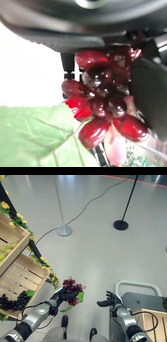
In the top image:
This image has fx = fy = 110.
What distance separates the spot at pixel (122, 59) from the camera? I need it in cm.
about 7.0 centimetres
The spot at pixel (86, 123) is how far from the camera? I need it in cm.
about 7.9 centimetres
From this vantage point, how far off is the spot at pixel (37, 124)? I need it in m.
about 0.074 metres
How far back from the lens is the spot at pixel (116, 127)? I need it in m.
about 0.074 metres
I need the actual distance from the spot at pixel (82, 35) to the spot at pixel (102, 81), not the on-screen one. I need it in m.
about 0.032 metres
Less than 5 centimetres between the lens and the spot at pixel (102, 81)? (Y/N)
N
